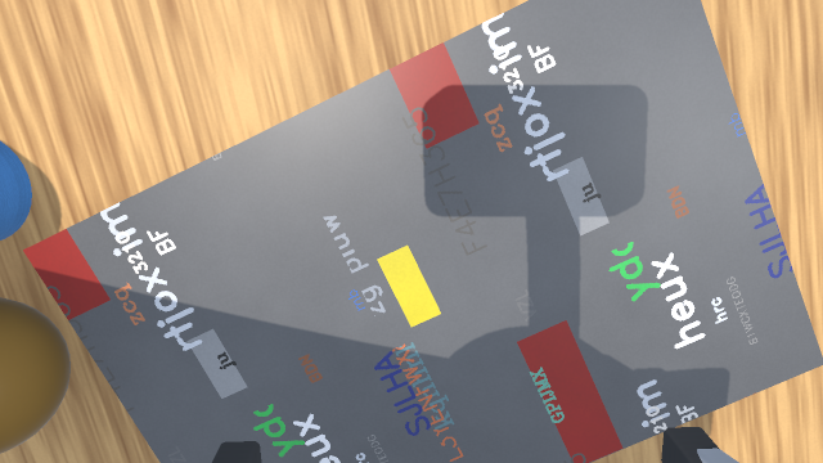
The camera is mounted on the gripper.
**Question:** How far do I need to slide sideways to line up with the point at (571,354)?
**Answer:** It's 3.8 cm right.

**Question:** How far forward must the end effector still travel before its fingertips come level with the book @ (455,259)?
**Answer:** Still 4.4 cm.

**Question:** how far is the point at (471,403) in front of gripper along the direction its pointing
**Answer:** Around 4.3 cm to go.

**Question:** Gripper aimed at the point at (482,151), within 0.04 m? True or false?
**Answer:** false

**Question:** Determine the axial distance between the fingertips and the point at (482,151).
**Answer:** About 4.5 cm, forward only.

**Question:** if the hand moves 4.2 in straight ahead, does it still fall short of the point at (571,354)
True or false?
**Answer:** false

